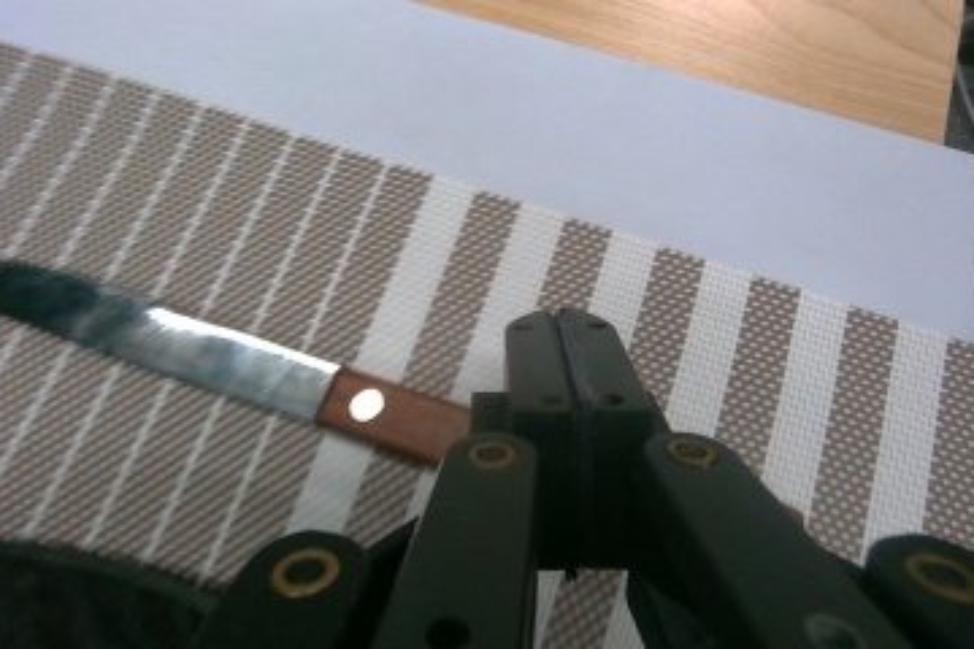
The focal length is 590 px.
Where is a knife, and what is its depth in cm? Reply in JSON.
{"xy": [198, 355], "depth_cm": 13.0}
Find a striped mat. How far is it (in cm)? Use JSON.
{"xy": [685, 312], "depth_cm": 13.3}
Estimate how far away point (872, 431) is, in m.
0.125
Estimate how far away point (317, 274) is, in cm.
13.6
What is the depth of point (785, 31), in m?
0.178
